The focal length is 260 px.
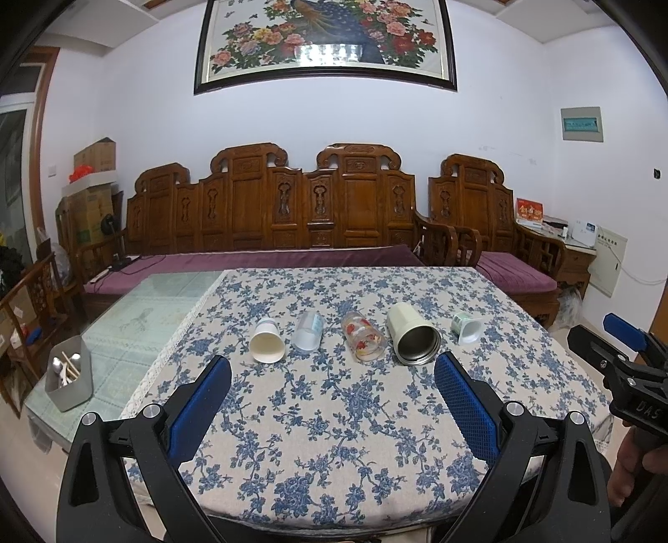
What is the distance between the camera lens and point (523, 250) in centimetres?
141.5

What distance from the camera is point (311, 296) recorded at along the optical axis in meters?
0.739

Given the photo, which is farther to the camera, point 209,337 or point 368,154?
point 368,154

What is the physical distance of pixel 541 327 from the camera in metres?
0.550

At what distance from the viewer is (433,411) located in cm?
36.5

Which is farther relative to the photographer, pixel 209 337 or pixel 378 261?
pixel 378 261

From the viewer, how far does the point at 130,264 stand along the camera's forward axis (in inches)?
52.95

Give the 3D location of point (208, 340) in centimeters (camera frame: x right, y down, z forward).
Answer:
(-28.7, 13.0, 53.3)

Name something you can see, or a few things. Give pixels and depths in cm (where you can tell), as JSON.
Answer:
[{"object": "small green-white cup", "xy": [468, 328], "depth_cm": 51.2}, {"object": "grey cutlery holder", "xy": [69, 380]}, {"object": "white paper cup", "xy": [267, 347], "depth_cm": 47.5}, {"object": "red-patterned glass", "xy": [362, 343]}, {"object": "clear plastic cup", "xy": [308, 332]}, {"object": "floral tablecloth", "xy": [334, 418], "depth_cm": 36.4}]

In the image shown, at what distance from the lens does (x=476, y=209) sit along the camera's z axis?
1.523 meters

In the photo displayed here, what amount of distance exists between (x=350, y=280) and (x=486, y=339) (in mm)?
459

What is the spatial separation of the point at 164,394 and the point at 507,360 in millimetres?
704

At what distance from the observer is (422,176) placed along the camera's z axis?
4.978ft

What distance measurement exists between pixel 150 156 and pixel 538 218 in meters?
3.014

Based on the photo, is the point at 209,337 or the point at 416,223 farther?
the point at 416,223

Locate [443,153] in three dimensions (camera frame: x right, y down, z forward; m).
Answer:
(0.735, -0.872, 1.452)

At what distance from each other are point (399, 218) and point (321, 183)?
1.745ft

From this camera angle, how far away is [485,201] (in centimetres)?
150.6
